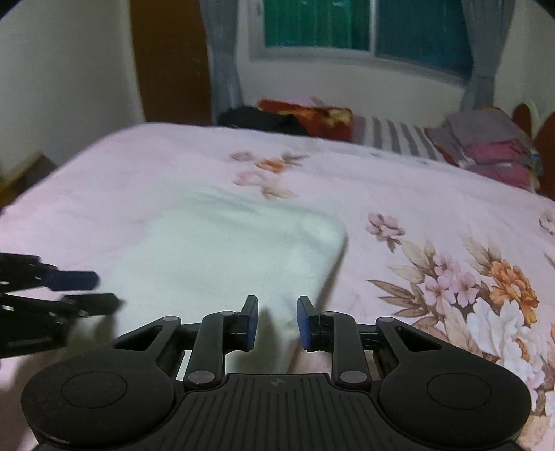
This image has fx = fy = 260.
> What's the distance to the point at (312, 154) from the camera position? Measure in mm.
About 358mm.
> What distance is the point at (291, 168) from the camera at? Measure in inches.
About 12.7in.
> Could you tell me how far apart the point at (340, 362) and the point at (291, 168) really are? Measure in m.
About 0.288m.
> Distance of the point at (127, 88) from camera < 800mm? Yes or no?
No.
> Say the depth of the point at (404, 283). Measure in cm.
About 18.4cm.
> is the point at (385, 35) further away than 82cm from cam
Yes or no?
Yes.
